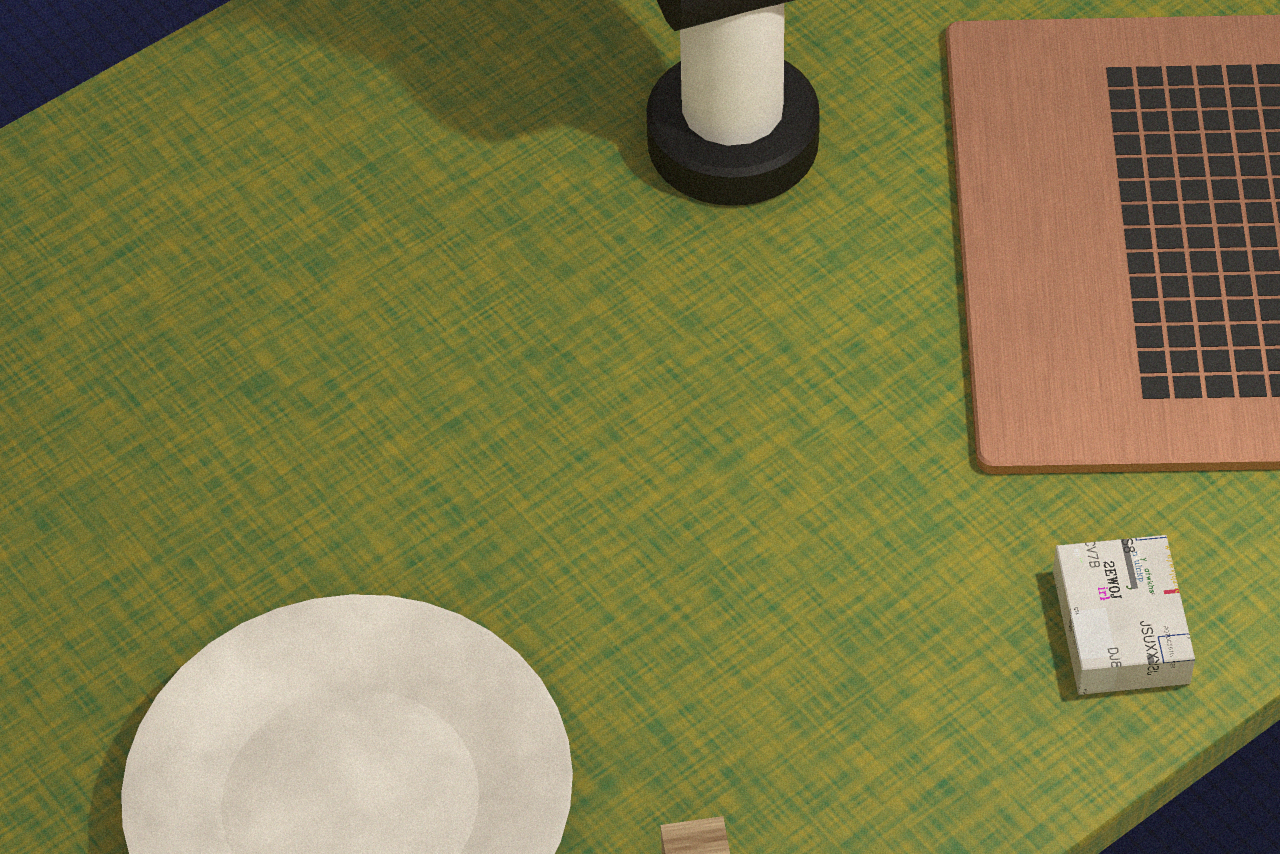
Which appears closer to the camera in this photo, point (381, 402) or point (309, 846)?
point (309, 846)

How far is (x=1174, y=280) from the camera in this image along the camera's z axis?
6.758ft

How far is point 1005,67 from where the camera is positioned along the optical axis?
2167 mm

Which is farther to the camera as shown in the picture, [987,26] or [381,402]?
[987,26]

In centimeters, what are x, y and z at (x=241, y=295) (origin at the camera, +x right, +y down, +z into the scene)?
(-24.5, -8.1, 208.9)

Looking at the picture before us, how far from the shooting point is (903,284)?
208.0 cm

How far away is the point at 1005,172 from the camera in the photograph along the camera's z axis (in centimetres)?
211.5

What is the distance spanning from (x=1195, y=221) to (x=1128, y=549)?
0.260 metres

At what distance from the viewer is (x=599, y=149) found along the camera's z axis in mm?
2152

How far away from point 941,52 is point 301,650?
599 millimetres

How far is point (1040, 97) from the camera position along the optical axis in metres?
2.151

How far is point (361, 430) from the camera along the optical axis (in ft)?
6.646

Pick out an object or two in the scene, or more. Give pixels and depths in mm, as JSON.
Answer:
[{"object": "box", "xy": [1123, 615], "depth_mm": 1901}]

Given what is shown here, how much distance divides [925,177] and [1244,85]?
8.41 inches

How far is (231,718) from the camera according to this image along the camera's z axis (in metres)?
1.899

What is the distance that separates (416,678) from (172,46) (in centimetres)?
52.4

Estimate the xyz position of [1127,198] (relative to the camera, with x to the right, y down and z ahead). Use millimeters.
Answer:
(301, -141, 2099)

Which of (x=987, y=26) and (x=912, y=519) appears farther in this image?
(x=987, y=26)
